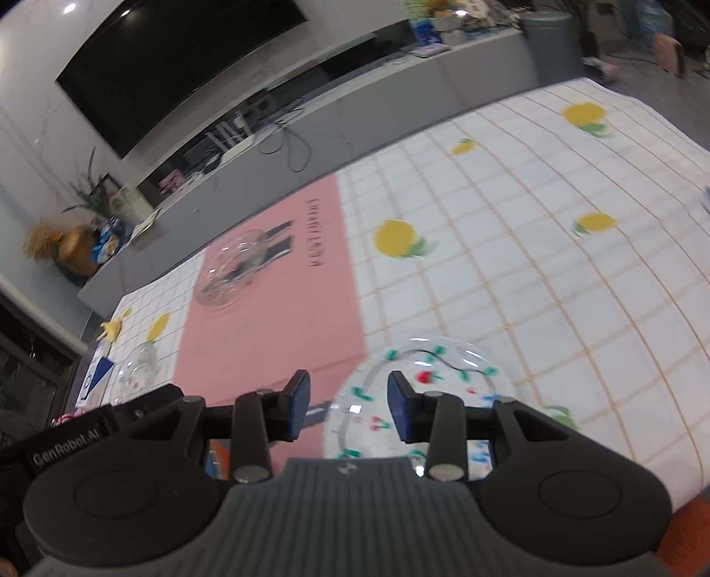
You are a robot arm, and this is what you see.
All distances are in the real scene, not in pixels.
* **direct distance the spot at (280,88)–the spot at (496,116):** 132 cm
* **the spot at (142,200) or the spot at (366,227) in front:** The spot at (366,227)
* **far object the spot at (352,258) vs the spot at (280,88):** The spot at (280,88)
